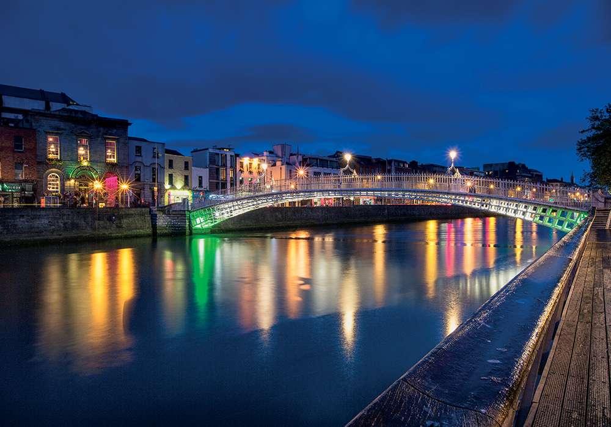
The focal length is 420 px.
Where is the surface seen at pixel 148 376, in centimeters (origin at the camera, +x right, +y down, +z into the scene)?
(-245, 255, 659)

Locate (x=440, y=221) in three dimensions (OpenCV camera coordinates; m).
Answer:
(19.13, 1.17, 59.84)

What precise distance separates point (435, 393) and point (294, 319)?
26.6ft

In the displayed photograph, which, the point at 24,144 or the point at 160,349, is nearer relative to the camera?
the point at 160,349

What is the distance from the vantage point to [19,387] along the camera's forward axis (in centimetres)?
619

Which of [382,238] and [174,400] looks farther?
[382,238]

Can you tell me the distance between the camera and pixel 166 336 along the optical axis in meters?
8.70

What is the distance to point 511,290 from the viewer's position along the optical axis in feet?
13.2

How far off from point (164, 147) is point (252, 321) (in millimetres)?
37511

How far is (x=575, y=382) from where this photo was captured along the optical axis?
306 cm

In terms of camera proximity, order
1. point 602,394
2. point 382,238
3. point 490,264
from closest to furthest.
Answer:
1. point 602,394
2. point 490,264
3. point 382,238

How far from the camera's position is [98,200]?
1417 inches

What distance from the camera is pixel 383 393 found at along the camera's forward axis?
6.33 feet

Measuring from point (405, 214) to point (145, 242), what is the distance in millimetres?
38675

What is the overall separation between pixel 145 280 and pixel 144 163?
28.7 meters

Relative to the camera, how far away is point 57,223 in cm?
2684

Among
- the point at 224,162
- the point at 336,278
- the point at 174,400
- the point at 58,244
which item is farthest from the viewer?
the point at 224,162

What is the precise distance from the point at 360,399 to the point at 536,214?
24015 millimetres

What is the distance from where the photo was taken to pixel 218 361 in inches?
284

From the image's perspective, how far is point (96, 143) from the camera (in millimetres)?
36938

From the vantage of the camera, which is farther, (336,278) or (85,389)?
(336,278)

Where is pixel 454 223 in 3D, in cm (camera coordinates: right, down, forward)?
(1945, 132, 5509)

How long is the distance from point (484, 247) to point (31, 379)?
24455mm
